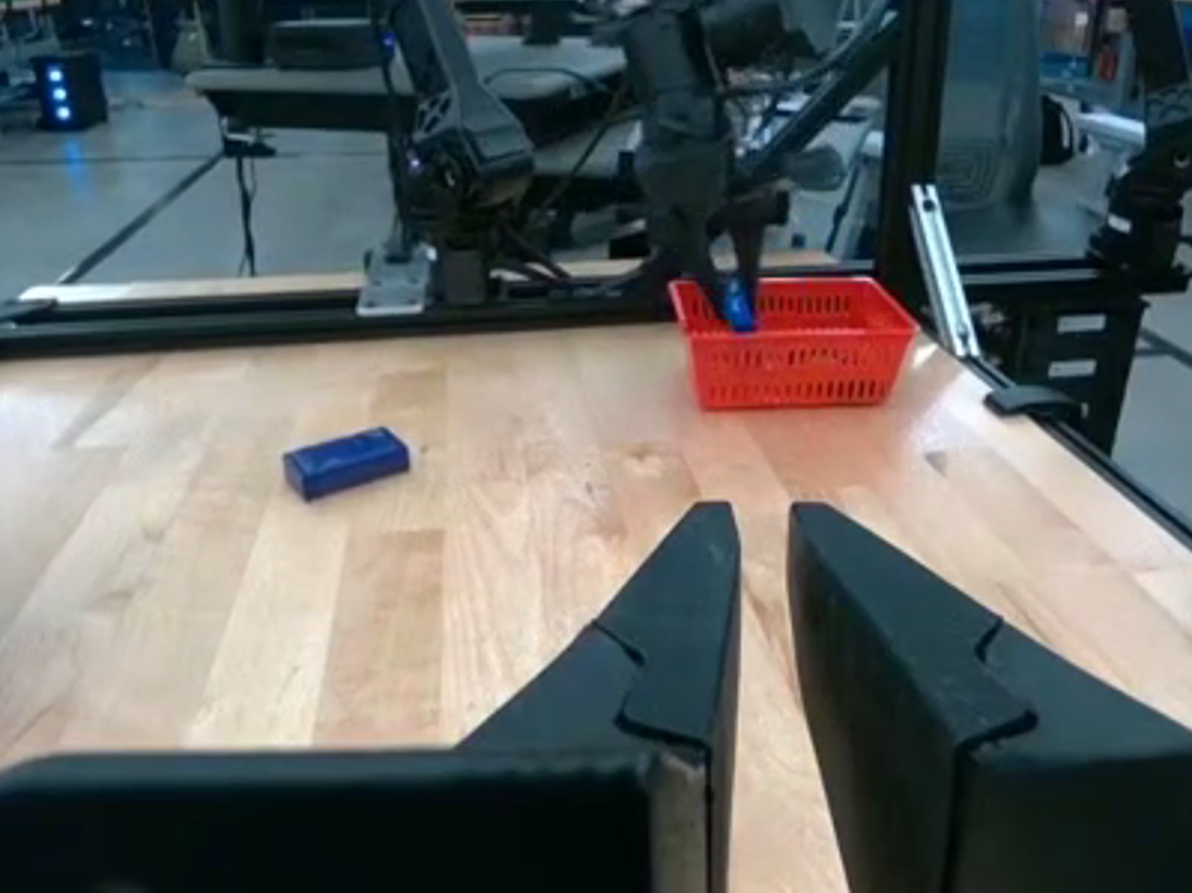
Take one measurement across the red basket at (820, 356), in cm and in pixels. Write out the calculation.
Real size ~ 14.0 cm
Edges: (689, 345), (910, 341)
Size in pixels = sqrt((910 - 689)**2 + (345 - 341)**2) = 221 px
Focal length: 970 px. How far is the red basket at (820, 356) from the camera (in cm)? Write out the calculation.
Distance from the camera = focal length * real size / size in pixels = 970 * 14.0 / 221 = 61.4 cm
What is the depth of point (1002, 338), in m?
0.832
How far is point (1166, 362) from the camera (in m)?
2.584
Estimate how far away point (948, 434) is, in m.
0.596
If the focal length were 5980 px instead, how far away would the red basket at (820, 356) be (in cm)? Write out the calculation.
Distance from the camera = focal length * real size / size in pixels = 5980 * 14.0 / 221 = 378.8 cm
